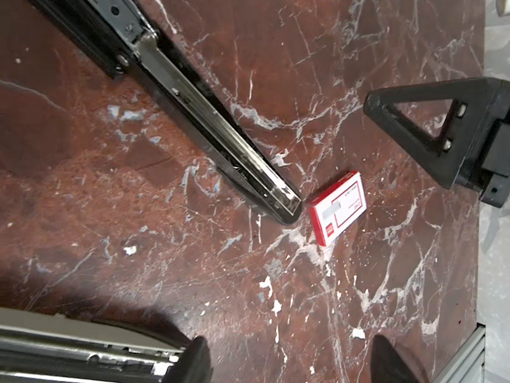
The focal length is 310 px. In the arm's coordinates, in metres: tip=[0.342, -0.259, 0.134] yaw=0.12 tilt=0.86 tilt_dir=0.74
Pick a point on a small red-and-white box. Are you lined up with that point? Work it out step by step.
Small red-and-white box: pixel (338, 204)
Where the gripper would land, going straight down: (143, 268)
Offset right in the picture ~ 0.168 m
Offset up in the picture ~ 0.026 m
Picture right, in the arm's axes = (cos(yaw), sin(yaw)) = (cos(0.12), sin(0.12)) = (0.993, 0.120)
Picture up, in the arm's axes = (-sin(yaw), cos(yaw)) = (-0.120, 0.993)
Move = offset right * picture right + offset up * picture up = 0.168 * (0.993, 0.120) + 0.026 * (-0.120, 0.993) = (0.164, 0.046) m
New position = tip + move = (0.342, -0.259) + (0.164, 0.046) = (0.506, -0.213) m
Distance to move = sqrt(0.164**2 + 0.046**2) = 0.170 m
Lined up (within 0.02 m)? 0.170 >= 0.02, so no
